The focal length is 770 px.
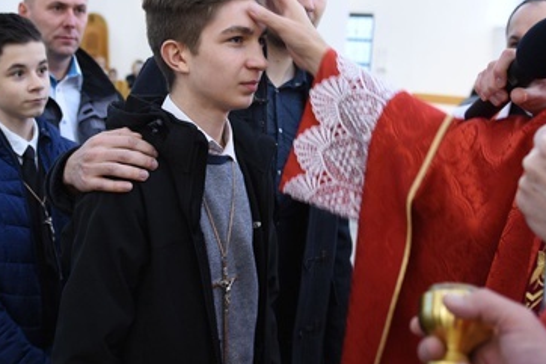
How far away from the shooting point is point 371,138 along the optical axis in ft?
5.23

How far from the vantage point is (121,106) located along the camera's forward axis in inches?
71.0

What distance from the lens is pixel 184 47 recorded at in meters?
1.79

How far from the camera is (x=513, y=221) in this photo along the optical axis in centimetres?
152

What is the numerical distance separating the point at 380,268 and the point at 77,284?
0.61m

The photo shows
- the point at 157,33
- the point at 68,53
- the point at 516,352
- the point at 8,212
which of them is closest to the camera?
the point at 516,352

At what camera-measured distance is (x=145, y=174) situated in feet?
5.20

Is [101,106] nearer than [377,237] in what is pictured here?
No

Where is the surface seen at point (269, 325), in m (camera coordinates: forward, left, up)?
(1.82, 0.01, -0.34)

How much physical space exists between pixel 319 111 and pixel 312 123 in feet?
0.11

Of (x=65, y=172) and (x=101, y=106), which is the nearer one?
(x=65, y=172)

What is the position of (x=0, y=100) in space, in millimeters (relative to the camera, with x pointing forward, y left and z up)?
(2453, 884, 265)

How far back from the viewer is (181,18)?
1.78 m

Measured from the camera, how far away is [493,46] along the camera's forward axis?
52.9 ft

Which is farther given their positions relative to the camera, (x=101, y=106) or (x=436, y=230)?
(x=101, y=106)

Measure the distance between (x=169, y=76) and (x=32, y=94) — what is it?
0.75m

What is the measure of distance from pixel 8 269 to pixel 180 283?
2.85ft

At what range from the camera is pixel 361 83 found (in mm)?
1614

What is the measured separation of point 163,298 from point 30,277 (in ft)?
2.78

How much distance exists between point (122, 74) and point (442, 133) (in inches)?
595

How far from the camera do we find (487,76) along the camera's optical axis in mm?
1687

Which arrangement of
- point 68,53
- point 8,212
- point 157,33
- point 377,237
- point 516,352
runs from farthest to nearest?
point 68,53, point 8,212, point 157,33, point 377,237, point 516,352

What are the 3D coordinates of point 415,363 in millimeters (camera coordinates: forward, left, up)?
(1581, -288, -367)
